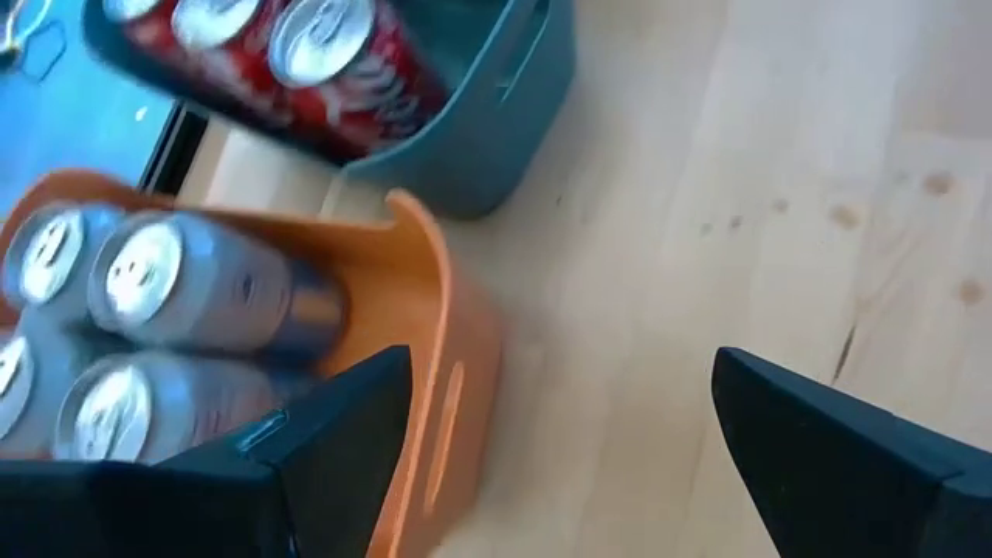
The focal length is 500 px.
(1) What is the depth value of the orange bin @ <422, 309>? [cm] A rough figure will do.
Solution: Somewhere near 32cm.
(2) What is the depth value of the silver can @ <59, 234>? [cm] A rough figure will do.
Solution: Somewhere near 25cm.
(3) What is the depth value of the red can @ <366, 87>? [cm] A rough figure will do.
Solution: Somewhere near 24cm.
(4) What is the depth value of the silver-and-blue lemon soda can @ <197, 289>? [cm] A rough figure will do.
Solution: Somewhere near 23cm.
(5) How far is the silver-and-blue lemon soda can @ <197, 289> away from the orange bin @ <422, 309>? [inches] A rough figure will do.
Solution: I'd say 5in.
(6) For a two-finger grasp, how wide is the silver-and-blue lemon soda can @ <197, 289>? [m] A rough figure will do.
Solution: Something like 0.06m.
